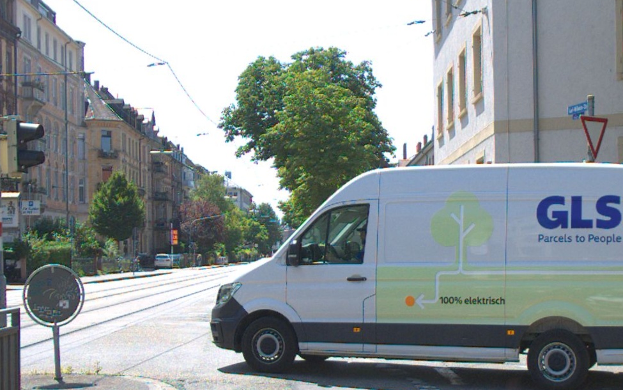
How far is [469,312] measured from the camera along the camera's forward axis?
1214 cm

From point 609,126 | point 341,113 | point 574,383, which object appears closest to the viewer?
point 574,383

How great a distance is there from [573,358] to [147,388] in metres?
4.86

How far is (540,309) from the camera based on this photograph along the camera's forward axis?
38.9 feet

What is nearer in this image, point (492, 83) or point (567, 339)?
point (567, 339)

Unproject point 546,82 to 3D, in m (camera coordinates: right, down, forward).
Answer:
(5.23, -2.38, 23.05)

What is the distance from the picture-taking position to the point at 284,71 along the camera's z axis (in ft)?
208

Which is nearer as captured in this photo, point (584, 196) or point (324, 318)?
point (584, 196)

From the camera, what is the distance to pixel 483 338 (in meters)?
12.1

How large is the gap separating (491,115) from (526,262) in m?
12.1

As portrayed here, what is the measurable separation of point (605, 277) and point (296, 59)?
53.1 meters

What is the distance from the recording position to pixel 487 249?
480 inches

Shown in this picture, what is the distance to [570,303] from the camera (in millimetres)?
11744

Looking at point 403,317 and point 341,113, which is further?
point 341,113

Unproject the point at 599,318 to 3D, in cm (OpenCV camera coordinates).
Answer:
(327, 134, 1160)

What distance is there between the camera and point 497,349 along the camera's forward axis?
474 inches

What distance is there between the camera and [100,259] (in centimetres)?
7558

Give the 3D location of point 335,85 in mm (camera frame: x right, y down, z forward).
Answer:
(1453, -6258, 62377)

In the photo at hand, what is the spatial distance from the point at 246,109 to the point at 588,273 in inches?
1961

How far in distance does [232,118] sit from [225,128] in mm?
688

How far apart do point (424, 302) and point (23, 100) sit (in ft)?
227

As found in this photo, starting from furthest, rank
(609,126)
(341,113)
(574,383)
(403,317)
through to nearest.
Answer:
1. (341,113)
2. (609,126)
3. (403,317)
4. (574,383)

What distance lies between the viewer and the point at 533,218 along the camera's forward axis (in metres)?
12.0
